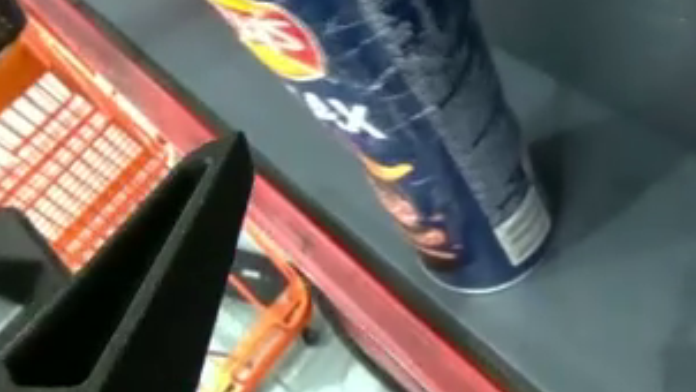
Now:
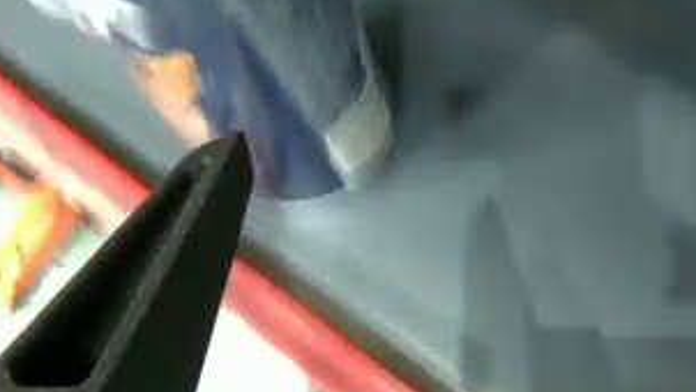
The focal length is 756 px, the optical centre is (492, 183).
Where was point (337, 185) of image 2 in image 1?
[509, 275]
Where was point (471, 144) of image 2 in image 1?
[615, 244]
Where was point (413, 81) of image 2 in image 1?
[571, 196]
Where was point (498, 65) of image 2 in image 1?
[640, 183]
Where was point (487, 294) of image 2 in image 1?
[623, 364]
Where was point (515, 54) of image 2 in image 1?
[653, 174]
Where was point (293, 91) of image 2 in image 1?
[476, 191]
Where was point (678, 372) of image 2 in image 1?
out of view
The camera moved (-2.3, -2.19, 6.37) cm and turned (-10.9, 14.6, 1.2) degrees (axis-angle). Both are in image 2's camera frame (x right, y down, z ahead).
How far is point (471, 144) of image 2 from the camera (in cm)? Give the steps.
Match in image 1: (615, 244)
Lens distortion: small
Without the rotation = (615, 244) rotated by (10.9, -14.6, -1.2) degrees = (420, 98)
Shift in x = 420 - 471 = -51 px
Pixels from centre = 420 - 492 = -72 px
Depth = (focal length * move right - pixels from centre * move ahead) / shift = (756 * (-2.3) - (-72) * 6.37) / (-51) = (-1738.8 - (-458.64)) / (-51) = -1280.16 / (-51) = 25.1 cm
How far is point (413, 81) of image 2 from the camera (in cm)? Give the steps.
Match in image 1: (571, 196)
Lens distortion: small
Without the rotation = (571, 196) rotated by (10.9, -14.6, -1.2) degrees = (375, 50)
Shift in x = 375 - 413 = -38 px
Pixels from centre = 375 - 492 = -117 px
Depth = (focal length * move right - pixels from centre * move ahead) / shift = (756 * (-2.3) - (-117) * 6.37) / (-38) = (-1738.8 - (-745.29)) / (-38) = -993.51 / (-38) = 26.1 cm
